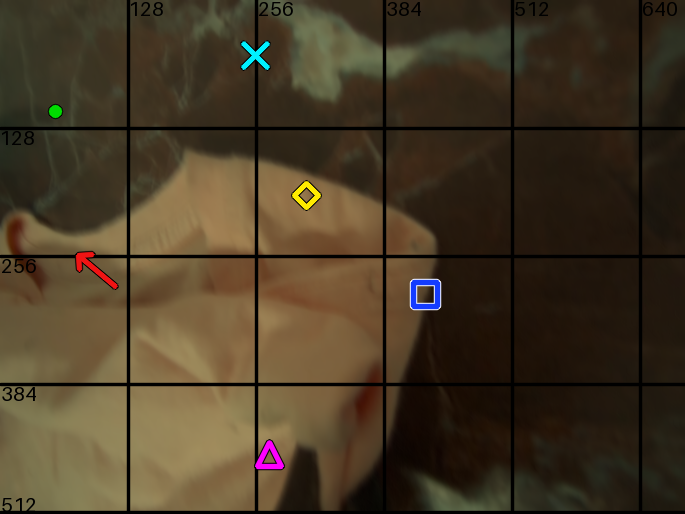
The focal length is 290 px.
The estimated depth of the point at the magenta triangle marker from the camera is 10.2 cm.
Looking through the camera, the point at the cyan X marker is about 9.7 cm away.
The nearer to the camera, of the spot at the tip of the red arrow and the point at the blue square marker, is the point at the blue square marker.
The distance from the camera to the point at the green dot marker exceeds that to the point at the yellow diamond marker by 6.6 cm.
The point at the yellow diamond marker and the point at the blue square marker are 4.5 cm apart.
